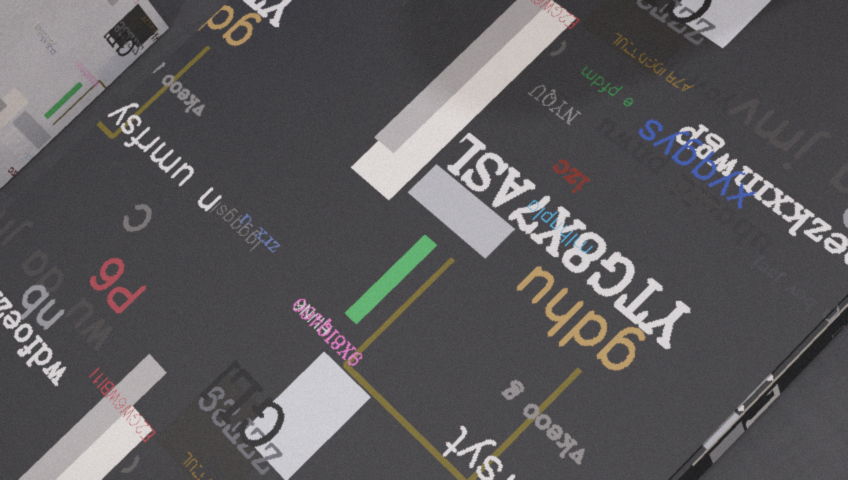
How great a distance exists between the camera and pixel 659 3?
1.122 ft

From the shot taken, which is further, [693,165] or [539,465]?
[693,165]

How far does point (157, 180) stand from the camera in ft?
1.186

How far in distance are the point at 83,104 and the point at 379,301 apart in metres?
0.108

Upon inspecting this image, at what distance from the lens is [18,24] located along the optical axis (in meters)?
0.361

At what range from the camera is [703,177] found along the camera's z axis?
31.9 centimetres

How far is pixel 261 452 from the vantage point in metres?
0.320

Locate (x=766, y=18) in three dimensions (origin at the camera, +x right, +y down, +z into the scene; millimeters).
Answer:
(73, -47, 332)

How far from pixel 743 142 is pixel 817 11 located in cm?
3.5

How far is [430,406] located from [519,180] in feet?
0.175

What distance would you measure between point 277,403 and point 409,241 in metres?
0.044

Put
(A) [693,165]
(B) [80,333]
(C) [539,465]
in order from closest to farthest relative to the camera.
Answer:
(C) [539,465] → (A) [693,165] → (B) [80,333]

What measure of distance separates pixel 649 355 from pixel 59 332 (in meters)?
0.134

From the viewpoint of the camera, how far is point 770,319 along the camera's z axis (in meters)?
0.300

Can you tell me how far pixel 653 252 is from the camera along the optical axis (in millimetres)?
314

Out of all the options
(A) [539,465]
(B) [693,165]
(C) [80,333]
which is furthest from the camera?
(C) [80,333]

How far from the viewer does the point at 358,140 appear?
1.147 ft

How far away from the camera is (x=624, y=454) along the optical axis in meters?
0.296

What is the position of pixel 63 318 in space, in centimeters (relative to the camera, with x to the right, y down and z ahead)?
(-8.2, 1.8, 35.1)

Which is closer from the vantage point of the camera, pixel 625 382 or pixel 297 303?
pixel 625 382

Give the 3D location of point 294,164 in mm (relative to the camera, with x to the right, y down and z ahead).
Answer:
(-29, -17, 352)

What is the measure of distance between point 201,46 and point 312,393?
0.329 ft

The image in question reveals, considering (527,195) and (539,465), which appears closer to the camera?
(539,465)
